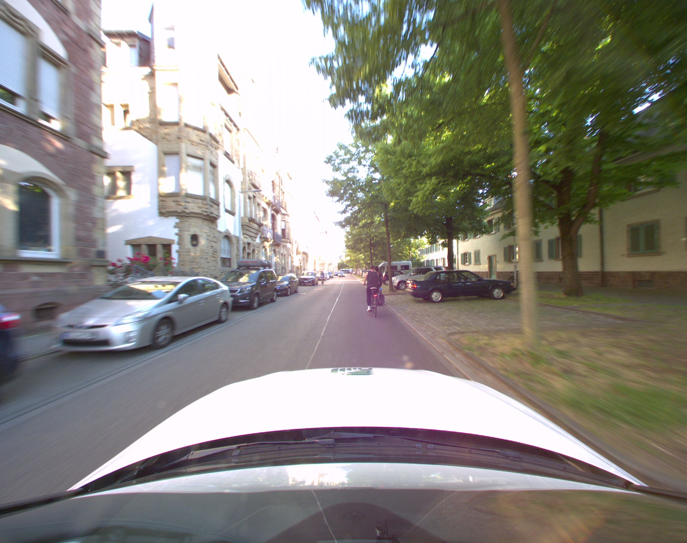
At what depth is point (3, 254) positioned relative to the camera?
5.82m

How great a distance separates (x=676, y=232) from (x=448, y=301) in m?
9.73

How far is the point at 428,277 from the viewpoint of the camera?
12.7 m

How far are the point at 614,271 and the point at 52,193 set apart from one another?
897 inches

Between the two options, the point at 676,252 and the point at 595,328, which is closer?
the point at 595,328

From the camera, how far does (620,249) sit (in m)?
13.0

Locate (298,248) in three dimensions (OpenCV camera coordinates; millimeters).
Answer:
(-8332, -3641, 43234)

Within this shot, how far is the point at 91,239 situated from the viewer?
7.76 meters

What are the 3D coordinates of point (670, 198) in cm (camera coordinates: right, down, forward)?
(1369, -299, 1091)

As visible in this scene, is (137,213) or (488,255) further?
(488,255)

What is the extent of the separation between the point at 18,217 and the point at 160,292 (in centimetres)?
334

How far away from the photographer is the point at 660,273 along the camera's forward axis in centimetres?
1133

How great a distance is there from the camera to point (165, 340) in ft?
18.1

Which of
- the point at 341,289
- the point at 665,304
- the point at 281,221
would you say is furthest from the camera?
the point at 281,221

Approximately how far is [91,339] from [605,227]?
2076 cm

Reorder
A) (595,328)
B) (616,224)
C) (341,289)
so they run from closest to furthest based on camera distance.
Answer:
1. (595,328)
2. (616,224)
3. (341,289)

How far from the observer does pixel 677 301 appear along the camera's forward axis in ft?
27.7

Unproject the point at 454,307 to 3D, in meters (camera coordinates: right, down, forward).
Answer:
(3.99, 1.41, 9.67)

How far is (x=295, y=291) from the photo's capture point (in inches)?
784

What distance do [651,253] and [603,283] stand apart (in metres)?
2.59

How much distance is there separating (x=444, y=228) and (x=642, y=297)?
13564 mm

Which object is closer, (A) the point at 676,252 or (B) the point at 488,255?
(A) the point at 676,252

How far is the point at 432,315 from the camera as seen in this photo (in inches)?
331
